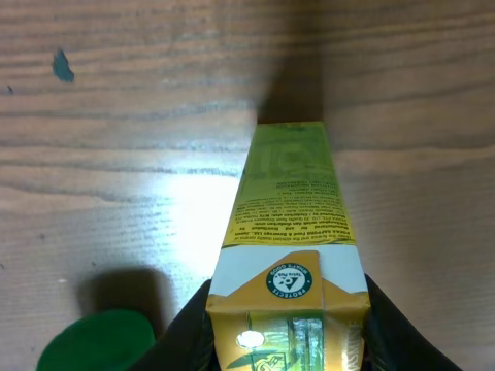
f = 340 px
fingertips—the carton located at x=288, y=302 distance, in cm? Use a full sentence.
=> Distance from the claw tips to the carton located at x=288, y=302 is estimated at 2.4 cm.
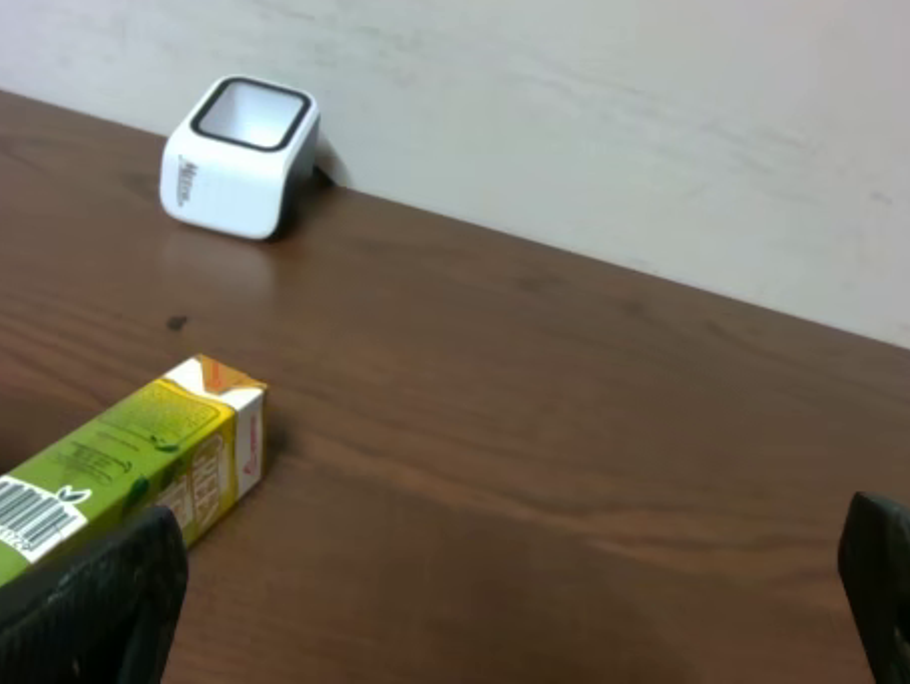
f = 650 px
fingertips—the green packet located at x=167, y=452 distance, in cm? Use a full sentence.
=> Distance from the claw tips to the green packet located at x=167, y=452 is estimated at 17.9 cm.
